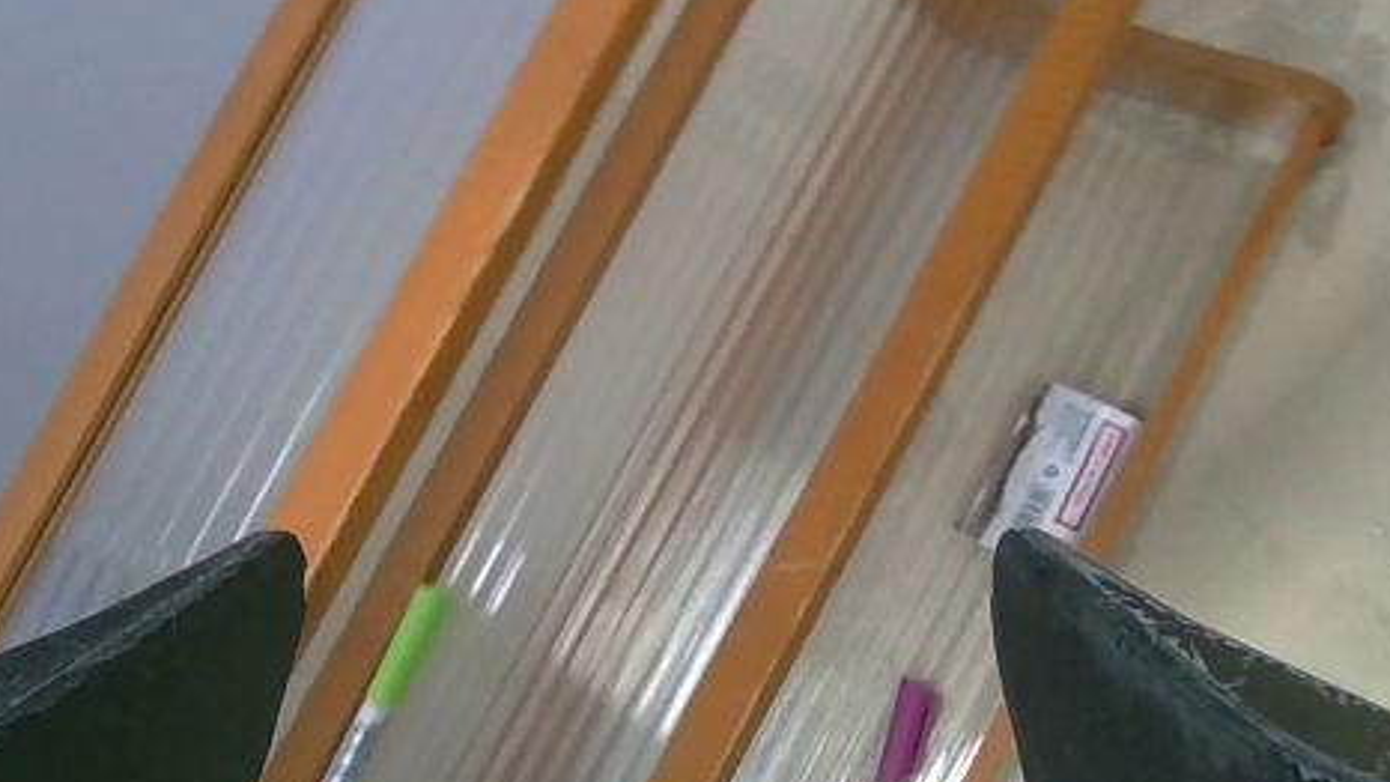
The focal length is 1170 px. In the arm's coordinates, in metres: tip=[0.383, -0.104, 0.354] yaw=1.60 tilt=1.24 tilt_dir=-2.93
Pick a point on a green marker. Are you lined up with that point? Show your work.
Green marker: pixel (413, 640)
Where the gripper would land if it went straight down: (1099, 717)
Offset right in the picture: about -0.186 m
Offset up in the picture: about 0.021 m
Picture right, in the arm's axes = (cos(yaw), sin(yaw)) = (cos(1.60), sin(1.60)) = (-0.029, 1.000)
Picture up, in the arm's axes = (-sin(yaw), cos(yaw)) = (-1.000, -0.029)
Move = offset right * picture right + offset up * picture up = -0.186 * (-0.029, 1.000) + 0.021 * (-1.000, -0.029) = (-0.016, -0.187) m
Target = tip + move = (0.383, -0.104) + (-0.016, -0.187) = (0.367, -0.291) m
Length of the move = sqrt((-0.016)^2 + (-0.187)^2) = 0.188 m
Lined up (within 0.02 m)? 0.188 >= 0.02, so no
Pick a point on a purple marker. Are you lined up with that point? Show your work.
Purple marker: pixel (917, 699)
Where the gripper would land if it went straight down: (1099, 717)
Offset right in the picture: about -0.066 m
Offset up in the picture: about 0.009 m
Picture right, in the arm's axes = (cos(yaw), sin(yaw)) = (cos(1.60), sin(1.60)) = (-0.029, 1.000)
Picture up, in the arm's axes = (-sin(yaw), cos(yaw)) = (-1.000, -0.029)
Move = offset right * picture right + offset up * picture up = -0.066 * (-0.029, 1.000) + 0.009 * (-1.000, -0.029) = (-0.007, -0.066) m
Target = tip + move = (0.383, -0.104) + (-0.007, -0.066) = (0.376, -0.170) m
Length of the move = sqrt((-0.007)^2 + (-0.066)^2) = 0.066 m
Lined up (within 0.02 m)? 0.066 >= 0.02, so no
